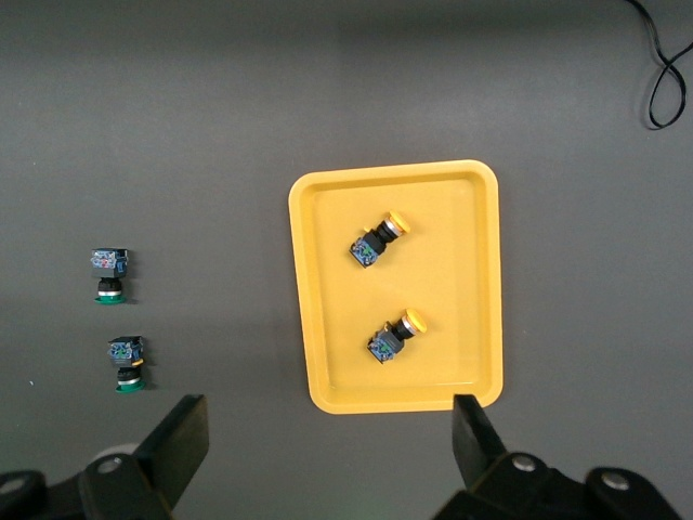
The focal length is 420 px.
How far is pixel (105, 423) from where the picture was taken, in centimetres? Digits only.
65.9

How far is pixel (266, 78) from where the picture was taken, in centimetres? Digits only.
54.9

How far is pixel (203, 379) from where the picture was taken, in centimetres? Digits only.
63.2

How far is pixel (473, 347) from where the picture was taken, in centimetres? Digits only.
58.7

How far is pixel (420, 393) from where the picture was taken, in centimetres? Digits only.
59.2

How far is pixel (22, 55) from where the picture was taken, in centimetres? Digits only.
57.1

